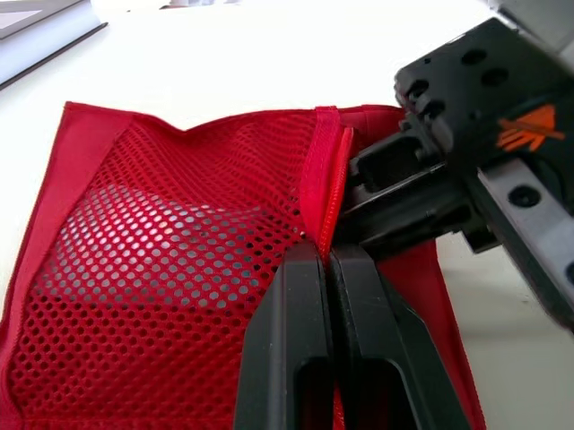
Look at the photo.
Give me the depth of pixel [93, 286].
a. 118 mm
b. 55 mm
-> a. 118 mm
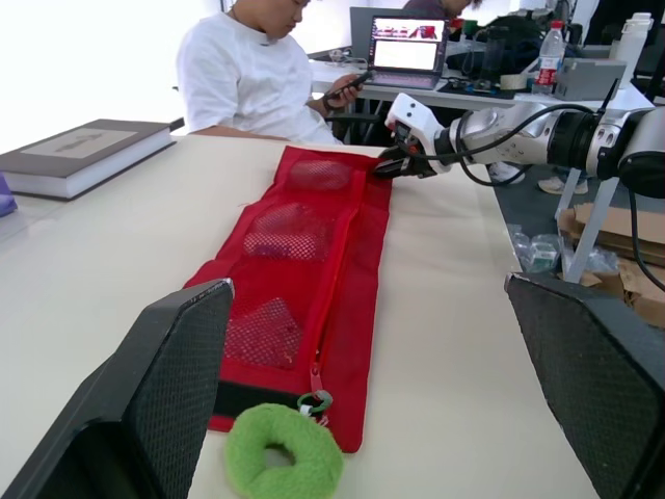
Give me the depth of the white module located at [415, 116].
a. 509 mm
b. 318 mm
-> a. 509 mm
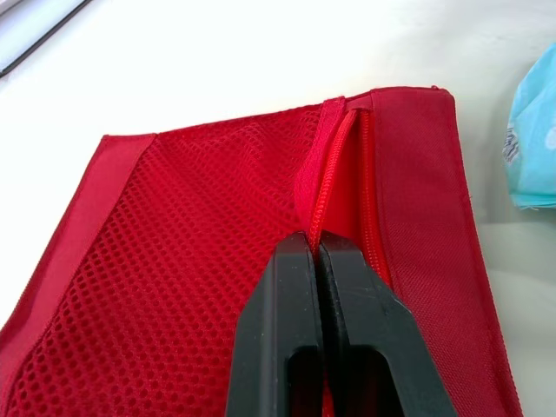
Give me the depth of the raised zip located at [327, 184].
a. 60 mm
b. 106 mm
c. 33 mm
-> b. 106 mm
